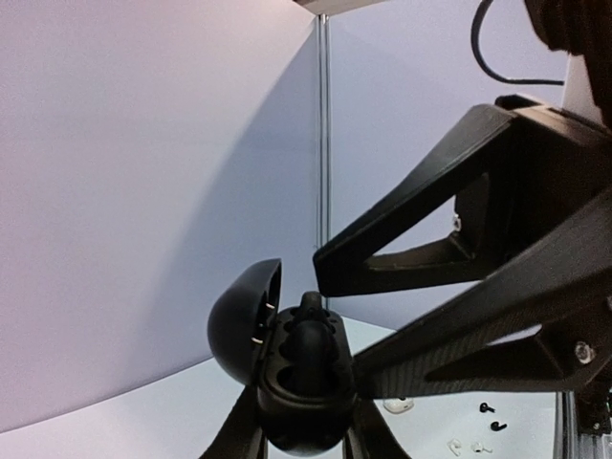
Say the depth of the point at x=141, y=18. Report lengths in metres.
~0.474 m
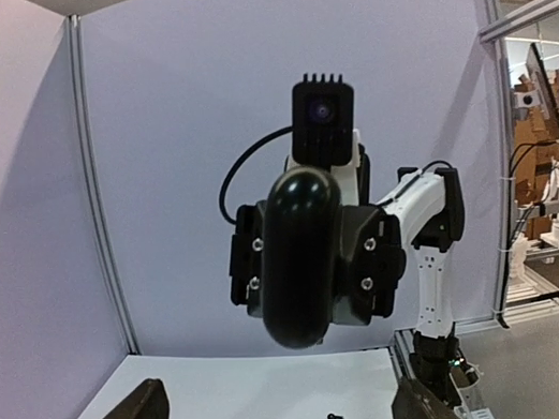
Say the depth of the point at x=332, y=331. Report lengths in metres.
~0.882 m
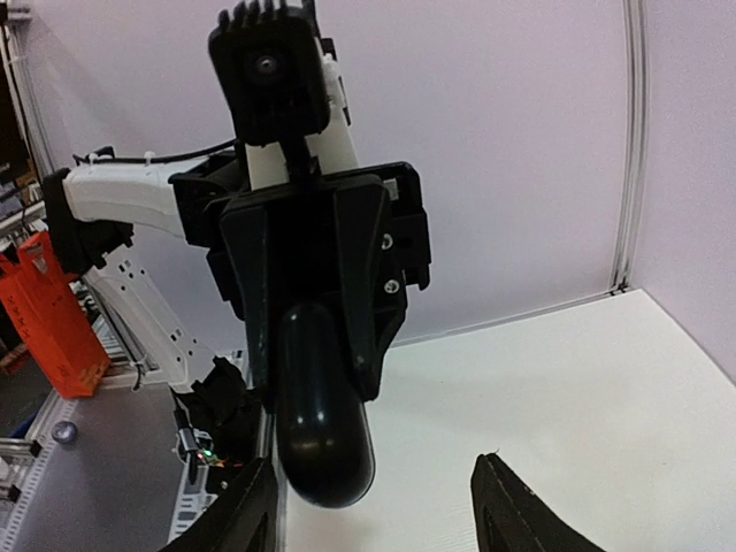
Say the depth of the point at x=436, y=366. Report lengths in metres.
~0.619 m
